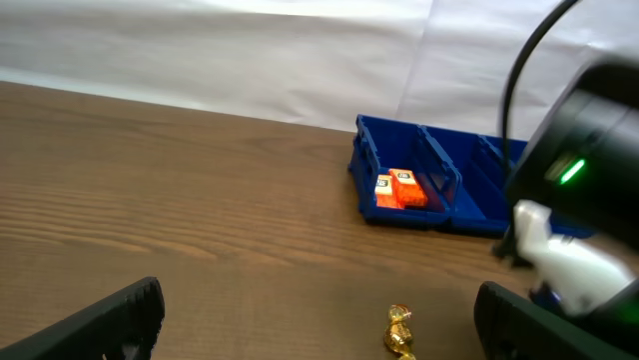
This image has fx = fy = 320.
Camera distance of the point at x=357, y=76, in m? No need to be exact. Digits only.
0.56
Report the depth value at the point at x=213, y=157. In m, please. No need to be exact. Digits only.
0.46
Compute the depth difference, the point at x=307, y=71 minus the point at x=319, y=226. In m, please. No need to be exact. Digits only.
0.18
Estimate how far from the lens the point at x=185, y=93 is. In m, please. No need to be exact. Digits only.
0.57
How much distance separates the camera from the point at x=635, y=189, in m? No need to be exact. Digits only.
0.11
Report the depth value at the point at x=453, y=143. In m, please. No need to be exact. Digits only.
0.50
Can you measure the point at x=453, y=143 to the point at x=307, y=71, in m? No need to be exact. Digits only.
0.27
